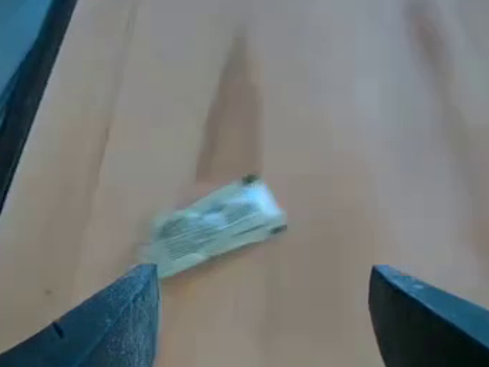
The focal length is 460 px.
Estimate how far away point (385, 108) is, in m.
0.23
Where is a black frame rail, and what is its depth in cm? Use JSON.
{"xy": [4, 162], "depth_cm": 26.9}
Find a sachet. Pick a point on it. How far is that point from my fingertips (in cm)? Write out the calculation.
Where the fingertips would meet: at (270, 282), depth ≈ 10.9 cm
Sachet: at (212, 226), depth ≈ 20.3 cm
Ahead = object depth − fingertip depth = 20.3 − 10.9 = 9.4 cm
Right of the fingertips ≈ -1.6 cm
Down from the fingertips ≈ -0.8 cm
Total distance = √(ahead² + right² + down²) = √(9.4² + (-1.6)² + (-0.8)²) = 9.6 cm
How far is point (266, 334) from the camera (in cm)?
17.9
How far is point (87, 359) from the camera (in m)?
0.07
